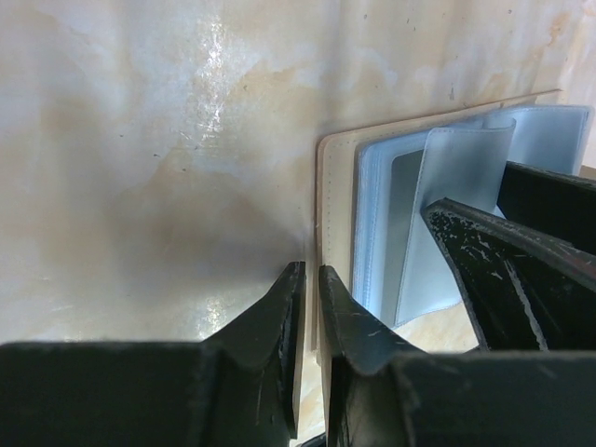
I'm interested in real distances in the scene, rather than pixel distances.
The distance from point 466,374 to point 293,95 is 10.3 centimeters.
The distance from point 39,215 to point 336,31 is 9.4 centimeters.
The distance from point 575,209 to point 179,141 is 16.1 centimeters.
Between point 179,141 and point 575,209, the object deeper in the scene is point 575,209.
Seen from the camera, point 98,265 lies at a depth of 10.9 centimeters.
